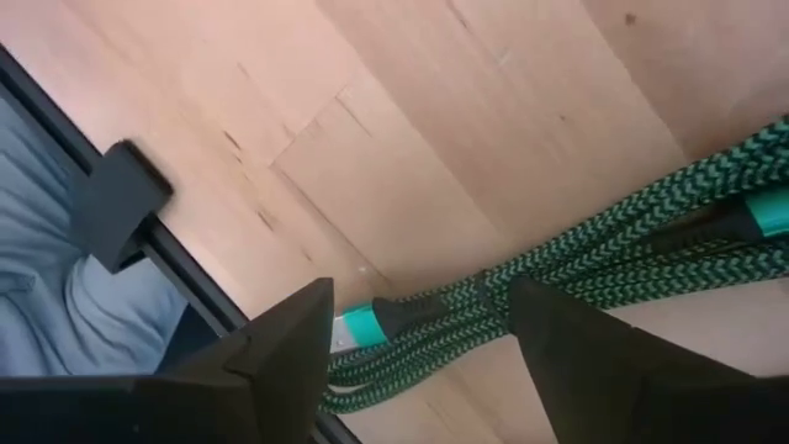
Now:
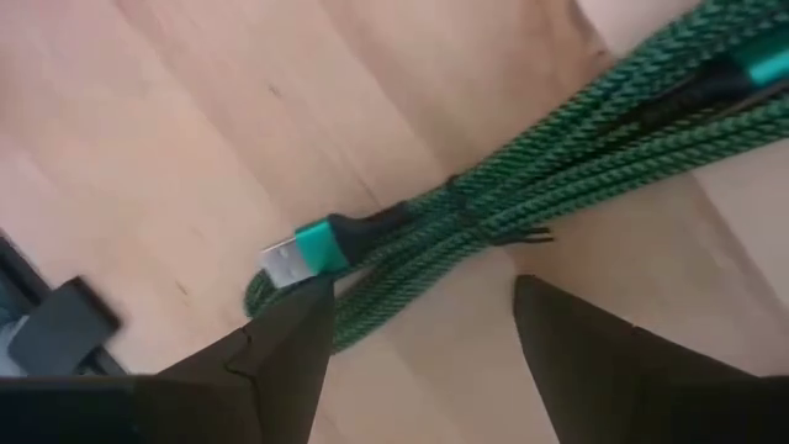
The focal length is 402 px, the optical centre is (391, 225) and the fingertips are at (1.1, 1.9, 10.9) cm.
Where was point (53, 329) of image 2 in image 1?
[106, 197]
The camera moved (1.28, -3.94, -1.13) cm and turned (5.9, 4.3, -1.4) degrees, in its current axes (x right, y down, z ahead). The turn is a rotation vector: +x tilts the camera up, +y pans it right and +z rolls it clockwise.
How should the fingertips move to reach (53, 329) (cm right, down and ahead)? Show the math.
Same point in image 1: (106, 197)
Lens distortion: small
Corrected for the turn = (106, 197) rotated by (-5.9, -4.3, 1.4) degrees = (59, 230)
Shift in y = 230 − 329 = -99 px
Pixels from centre = 230 − 225 = 5 px
Depth = (focal length × move down − pixels from centre × move ahead) ÷ shift = (402 × (-3.94) − 5 × (-1.13)) ÷ (-99) = (-1583.88 − (-5.65)) ÷ (-99) = -1578.23 ÷ (-99) = 15.9 cm
Right of the camera ≈ -13.6 cm
Down from the camera ≈ 4.2 cm
Offset = (right, down, depth) − fingertips = (-13.6, 4.2, 15.9) − (1.1, 1.9, 10.9) = (-14.7, 2.3, 5.0) cm
Between the fingers? no
